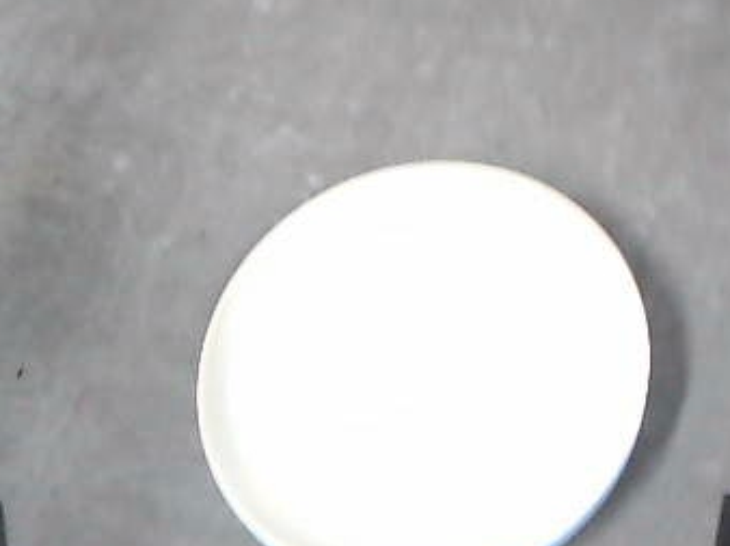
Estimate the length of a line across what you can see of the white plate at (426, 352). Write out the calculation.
True size ≈ 20.5 cm
Opposite edges: (199, 379), (646, 379)
Size in pixels = 646 - 199 = 447 px
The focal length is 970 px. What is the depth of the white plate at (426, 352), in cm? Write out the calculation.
Distance = focal length * true size / size in pixels = 970 * 20.5 / 447 = 44.5 cm
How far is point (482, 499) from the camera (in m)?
0.418
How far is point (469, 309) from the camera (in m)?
0.464
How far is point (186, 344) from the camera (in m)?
0.497
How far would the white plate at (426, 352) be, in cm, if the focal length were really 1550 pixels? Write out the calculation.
Distance = focal length * true size / size in pixels = 1550 * 20.5 / 447 = 71.1 cm
